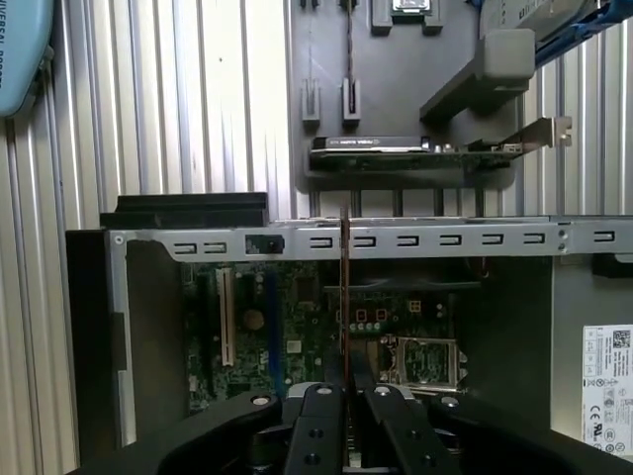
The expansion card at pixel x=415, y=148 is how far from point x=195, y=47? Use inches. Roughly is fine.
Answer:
around 9in
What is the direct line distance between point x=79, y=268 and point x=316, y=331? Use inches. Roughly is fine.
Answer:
around 8in
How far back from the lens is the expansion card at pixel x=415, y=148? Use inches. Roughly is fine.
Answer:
around 11in
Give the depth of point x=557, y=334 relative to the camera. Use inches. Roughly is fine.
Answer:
around 9in
